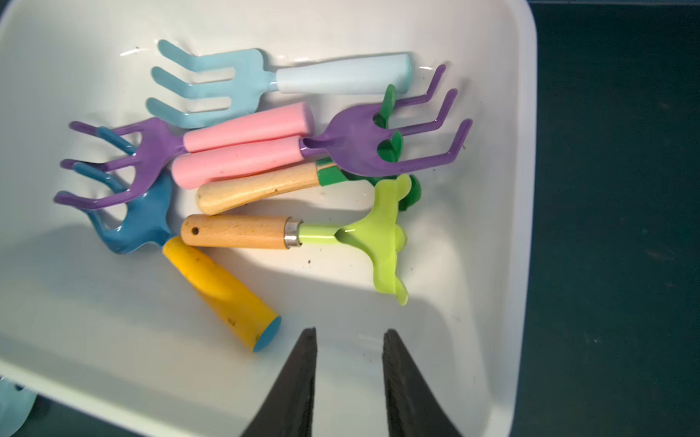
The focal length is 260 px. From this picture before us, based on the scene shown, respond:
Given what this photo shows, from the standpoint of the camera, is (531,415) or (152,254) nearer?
(531,415)

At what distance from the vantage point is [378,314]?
181 millimetres

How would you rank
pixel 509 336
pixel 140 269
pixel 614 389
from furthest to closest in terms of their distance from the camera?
1. pixel 140 269
2. pixel 614 389
3. pixel 509 336

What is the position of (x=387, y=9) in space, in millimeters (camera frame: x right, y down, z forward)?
(24, -127, 163)

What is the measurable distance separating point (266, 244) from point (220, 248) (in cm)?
5.1

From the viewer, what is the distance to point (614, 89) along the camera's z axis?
18.4 centimetres

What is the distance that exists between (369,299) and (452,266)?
5.9cm

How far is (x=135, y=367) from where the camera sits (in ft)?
0.47

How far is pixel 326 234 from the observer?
0.17m

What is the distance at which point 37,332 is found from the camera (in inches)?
5.81

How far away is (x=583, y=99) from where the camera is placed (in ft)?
0.61

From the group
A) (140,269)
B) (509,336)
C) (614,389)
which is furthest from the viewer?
(140,269)

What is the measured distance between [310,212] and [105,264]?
0.17 metres

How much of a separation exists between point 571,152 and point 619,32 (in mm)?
95

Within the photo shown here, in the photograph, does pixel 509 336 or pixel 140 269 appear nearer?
pixel 509 336

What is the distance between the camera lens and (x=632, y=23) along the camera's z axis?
0.19m

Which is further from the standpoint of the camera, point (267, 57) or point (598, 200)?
point (267, 57)

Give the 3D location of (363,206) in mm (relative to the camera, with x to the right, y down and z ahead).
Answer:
(10, -9, 190)

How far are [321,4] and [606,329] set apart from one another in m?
0.27

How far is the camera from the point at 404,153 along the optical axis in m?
0.19

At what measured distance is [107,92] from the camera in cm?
21.2

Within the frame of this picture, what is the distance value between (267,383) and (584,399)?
191 mm

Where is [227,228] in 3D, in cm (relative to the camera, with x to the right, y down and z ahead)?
(-8.6, 0.6, 17.8)
